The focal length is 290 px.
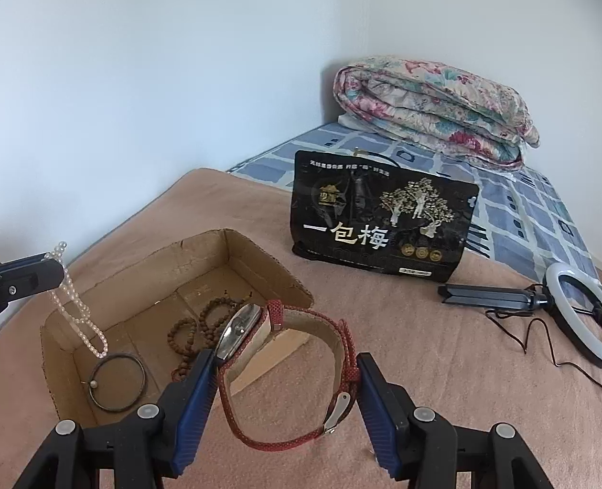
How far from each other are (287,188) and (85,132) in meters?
0.40

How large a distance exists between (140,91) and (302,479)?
0.59 meters

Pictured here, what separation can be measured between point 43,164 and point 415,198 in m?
0.52

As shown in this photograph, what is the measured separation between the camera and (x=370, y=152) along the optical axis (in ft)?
2.61

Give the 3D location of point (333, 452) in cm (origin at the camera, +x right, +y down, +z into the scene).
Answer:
(3.2, 17.9, 20.7)

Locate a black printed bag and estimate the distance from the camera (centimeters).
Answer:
[380,216], 36.4 centimeters

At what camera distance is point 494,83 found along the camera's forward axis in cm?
71.3

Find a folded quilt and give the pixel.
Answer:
(433, 108)

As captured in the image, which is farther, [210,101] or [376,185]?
[210,101]

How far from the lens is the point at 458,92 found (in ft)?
2.46

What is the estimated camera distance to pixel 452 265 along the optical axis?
1.184 ft

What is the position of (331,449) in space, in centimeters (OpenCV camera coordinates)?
(3.0, 17.7, 21.0)

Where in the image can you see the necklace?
(81, 317)

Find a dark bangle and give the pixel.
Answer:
(117, 381)

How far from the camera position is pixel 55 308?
0.981 ft

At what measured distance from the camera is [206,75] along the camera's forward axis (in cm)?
52.0

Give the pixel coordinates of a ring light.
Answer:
(585, 314)

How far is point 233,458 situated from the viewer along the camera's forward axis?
0.646 feet

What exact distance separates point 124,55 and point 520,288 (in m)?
0.72

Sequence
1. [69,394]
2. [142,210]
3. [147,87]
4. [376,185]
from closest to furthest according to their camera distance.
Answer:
[69,394], [376,185], [147,87], [142,210]

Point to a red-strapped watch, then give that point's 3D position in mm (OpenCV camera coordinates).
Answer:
[280, 357], at (-19, 109, 270)

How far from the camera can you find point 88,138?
35.2 centimetres

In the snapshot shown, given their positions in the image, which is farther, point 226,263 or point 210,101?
point 210,101
